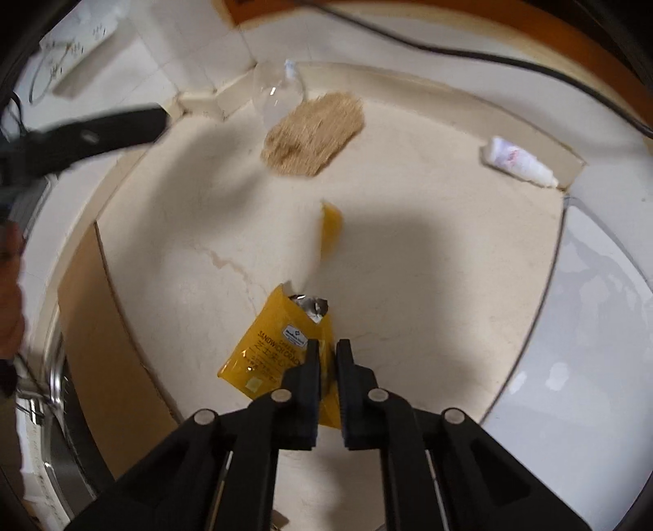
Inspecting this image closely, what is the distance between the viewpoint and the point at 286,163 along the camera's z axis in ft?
0.601

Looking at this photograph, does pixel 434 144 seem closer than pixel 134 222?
Yes

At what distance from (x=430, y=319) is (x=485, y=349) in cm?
4.0

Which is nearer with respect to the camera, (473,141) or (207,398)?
(207,398)

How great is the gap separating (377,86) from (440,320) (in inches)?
8.87

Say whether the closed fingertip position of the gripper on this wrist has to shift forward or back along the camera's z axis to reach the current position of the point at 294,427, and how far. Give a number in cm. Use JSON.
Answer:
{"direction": "back", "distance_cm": 6.0}

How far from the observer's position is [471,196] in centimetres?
15.4

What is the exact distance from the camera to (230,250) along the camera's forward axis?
0.602 ft

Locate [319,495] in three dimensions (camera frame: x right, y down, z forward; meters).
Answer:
(-0.004, 0.130, 0.111)

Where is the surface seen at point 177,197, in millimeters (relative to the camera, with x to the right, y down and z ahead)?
(-165, -92, 230)

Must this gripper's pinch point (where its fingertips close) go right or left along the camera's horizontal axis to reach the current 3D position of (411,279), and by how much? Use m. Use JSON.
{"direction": "right", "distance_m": 0.050}

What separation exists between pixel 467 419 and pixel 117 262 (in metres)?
0.349

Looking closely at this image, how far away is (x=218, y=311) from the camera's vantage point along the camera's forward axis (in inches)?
6.60

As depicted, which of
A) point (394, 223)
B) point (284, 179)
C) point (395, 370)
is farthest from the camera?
point (284, 179)

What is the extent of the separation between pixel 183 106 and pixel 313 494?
543mm

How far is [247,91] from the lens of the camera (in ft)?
0.862

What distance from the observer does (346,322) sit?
14.6 centimetres

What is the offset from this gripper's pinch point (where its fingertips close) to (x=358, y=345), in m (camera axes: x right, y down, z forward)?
(0.017, 0.000, 0.010)

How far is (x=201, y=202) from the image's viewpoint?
21.4cm

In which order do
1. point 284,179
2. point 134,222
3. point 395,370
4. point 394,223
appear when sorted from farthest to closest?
1. point 134,222
2. point 284,179
3. point 394,223
4. point 395,370

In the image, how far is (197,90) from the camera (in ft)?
0.847

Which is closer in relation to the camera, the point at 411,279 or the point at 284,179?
the point at 411,279

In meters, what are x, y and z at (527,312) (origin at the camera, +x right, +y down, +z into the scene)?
(0.128, 0.020, 0.121)

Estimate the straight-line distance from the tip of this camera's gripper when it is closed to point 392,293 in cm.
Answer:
5.0

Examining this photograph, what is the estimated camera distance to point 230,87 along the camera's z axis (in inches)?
9.52

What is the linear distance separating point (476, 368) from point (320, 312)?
0.099m

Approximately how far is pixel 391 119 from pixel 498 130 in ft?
0.336
